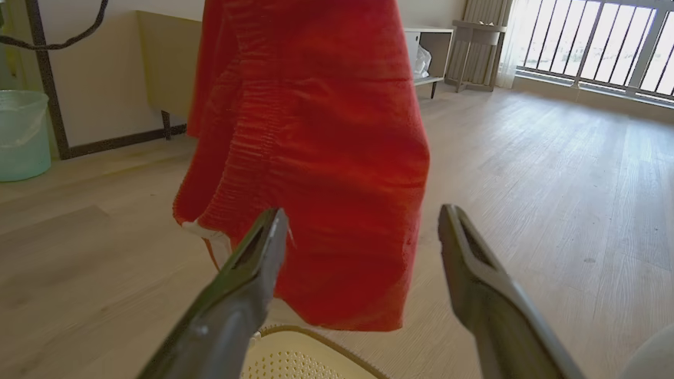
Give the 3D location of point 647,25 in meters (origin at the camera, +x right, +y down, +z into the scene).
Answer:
(2.365, -1.240, 2.620)

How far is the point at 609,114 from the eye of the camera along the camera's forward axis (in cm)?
276.1

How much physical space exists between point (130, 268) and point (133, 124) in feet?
2.726

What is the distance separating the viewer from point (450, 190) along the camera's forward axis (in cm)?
141.2

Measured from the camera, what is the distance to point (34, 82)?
130.0 centimetres

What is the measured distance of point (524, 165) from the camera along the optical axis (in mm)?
1706

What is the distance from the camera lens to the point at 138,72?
1476 millimetres

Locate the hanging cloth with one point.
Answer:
[312,112]

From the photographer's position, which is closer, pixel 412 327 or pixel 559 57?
pixel 412 327

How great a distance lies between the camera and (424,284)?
94.4 cm

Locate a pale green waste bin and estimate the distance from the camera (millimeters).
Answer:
(1, 135), 1198 millimeters

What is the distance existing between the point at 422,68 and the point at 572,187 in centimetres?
128.1

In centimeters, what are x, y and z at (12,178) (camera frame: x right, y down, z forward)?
(-106.5, -3.7, 127.6)

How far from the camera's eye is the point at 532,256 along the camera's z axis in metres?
1.079

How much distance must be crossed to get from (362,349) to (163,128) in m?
1.324

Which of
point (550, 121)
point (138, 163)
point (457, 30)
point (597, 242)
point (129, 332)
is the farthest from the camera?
point (457, 30)

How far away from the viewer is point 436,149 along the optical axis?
1.806 metres

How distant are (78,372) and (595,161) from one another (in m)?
2.106

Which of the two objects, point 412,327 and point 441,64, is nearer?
point 412,327
